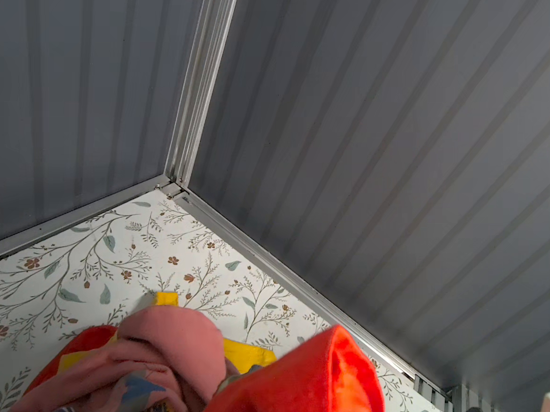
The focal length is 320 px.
The camera is separated from pixel 140,85 by 54 cm.
The estimated depth of pixel 182,260 from the camera is 56 cm.
The depth of pixel 247,98 is 60 cm.
Between pixel 211,21 and pixel 13,181, the object deeper in the scene is pixel 211,21.
